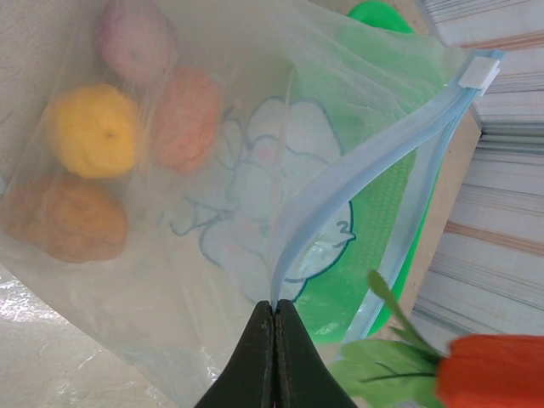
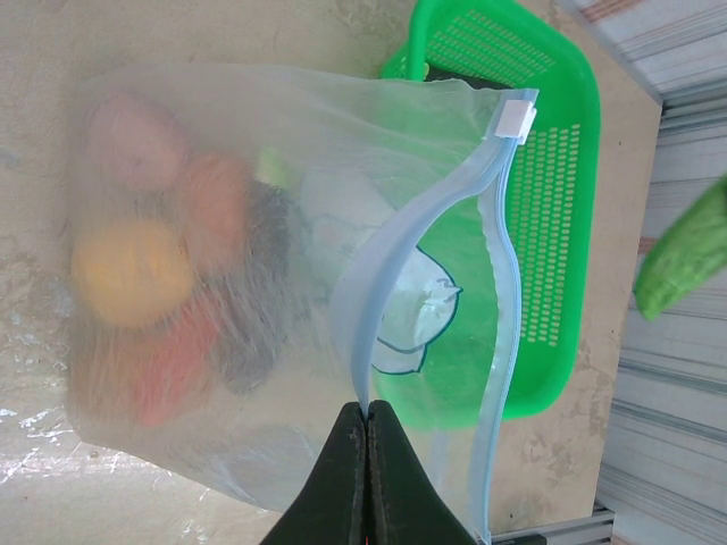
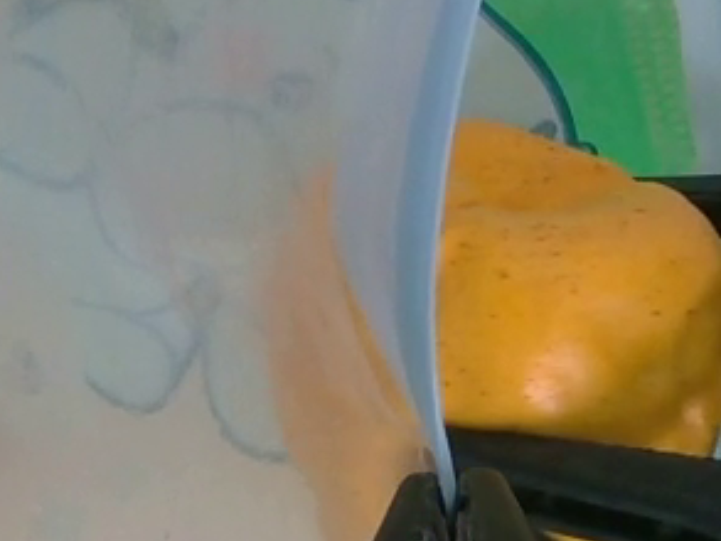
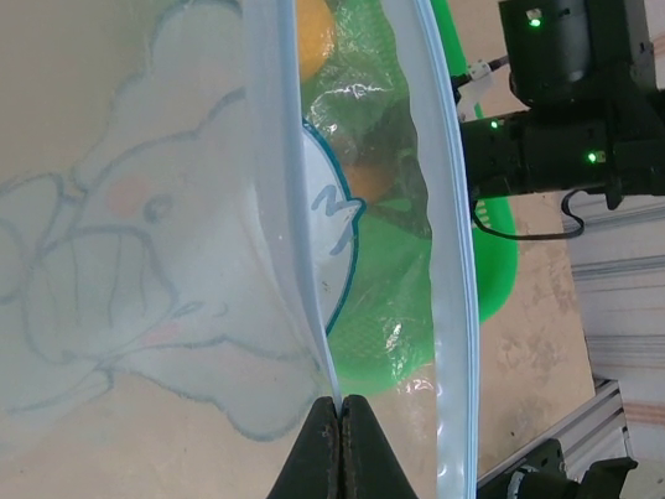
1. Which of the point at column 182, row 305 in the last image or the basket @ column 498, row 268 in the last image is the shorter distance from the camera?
point at column 182, row 305 in the last image
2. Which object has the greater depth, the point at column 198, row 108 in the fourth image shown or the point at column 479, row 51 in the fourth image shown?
point at column 479, row 51 in the fourth image shown
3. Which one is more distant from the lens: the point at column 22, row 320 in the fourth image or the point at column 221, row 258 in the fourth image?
point at column 221, row 258 in the fourth image
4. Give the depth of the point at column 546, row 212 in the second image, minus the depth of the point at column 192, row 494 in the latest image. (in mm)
172
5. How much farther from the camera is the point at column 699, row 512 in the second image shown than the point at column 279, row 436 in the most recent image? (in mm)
294
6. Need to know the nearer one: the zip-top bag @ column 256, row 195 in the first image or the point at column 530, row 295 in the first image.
zip-top bag @ column 256, row 195 in the first image
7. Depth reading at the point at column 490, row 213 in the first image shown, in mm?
778
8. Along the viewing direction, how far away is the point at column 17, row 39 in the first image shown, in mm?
241
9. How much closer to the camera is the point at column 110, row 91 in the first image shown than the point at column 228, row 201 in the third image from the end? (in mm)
49
